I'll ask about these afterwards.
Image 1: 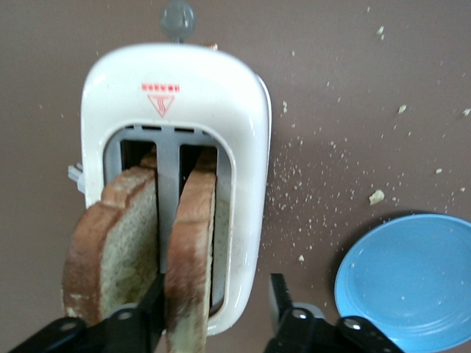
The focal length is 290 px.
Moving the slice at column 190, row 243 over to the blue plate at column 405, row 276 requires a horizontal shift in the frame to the right.
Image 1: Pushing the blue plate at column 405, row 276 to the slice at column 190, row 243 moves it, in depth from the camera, closer
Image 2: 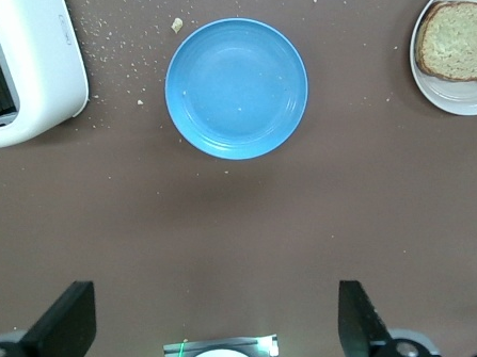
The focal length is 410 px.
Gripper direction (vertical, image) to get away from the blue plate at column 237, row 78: down.
